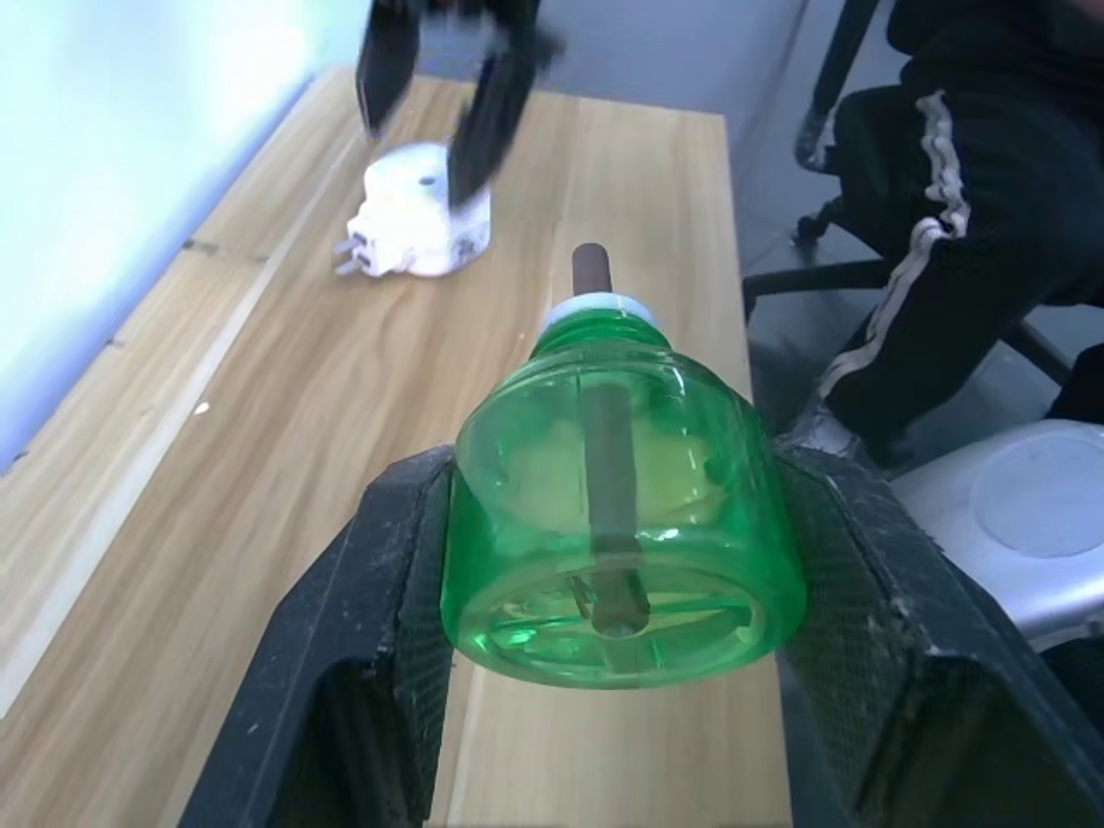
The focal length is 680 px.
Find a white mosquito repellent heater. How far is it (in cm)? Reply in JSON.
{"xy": [404, 232], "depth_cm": 32.5}
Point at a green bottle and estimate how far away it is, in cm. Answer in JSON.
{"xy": [623, 556], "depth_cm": 7.0}
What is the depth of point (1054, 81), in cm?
80.6
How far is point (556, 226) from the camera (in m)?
0.393
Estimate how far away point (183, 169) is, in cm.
40.0
